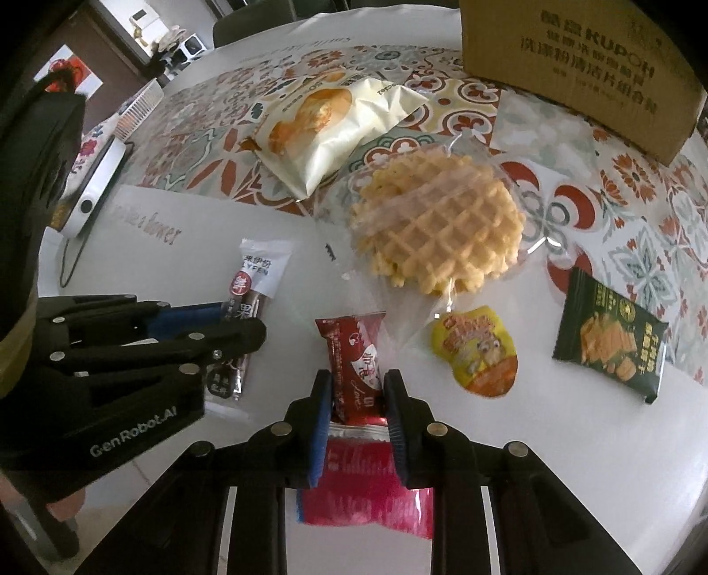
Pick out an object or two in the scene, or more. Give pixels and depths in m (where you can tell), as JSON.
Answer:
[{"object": "white desk", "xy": [575, 442]}, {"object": "patterned tile cloth", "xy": [553, 208], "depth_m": 0.131}, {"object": "waffle pack", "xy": [438, 230], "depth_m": 0.117}]

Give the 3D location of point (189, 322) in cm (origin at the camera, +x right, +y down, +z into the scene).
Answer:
(-9.0, 1.0, 12.5)

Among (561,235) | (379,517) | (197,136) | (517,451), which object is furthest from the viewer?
(197,136)

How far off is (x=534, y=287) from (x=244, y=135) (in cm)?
29.0

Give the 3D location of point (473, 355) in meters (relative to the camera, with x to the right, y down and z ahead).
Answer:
(0.049, 0.022, 0.108)

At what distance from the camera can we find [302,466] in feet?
0.207

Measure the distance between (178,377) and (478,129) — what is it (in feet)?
0.759

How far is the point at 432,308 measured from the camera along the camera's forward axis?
12.3 cm

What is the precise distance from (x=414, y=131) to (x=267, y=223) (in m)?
0.128

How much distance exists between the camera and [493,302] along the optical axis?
0.420ft

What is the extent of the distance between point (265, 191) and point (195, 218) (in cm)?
7.7

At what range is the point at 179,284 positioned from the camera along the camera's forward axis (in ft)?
0.620

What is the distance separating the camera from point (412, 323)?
0.428ft

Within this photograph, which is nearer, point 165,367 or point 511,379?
point 165,367

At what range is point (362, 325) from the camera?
0.404 ft

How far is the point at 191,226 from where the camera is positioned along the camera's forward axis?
20.5 centimetres

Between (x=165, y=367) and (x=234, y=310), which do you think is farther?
(x=234, y=310)

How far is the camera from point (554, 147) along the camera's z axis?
0.140 meters
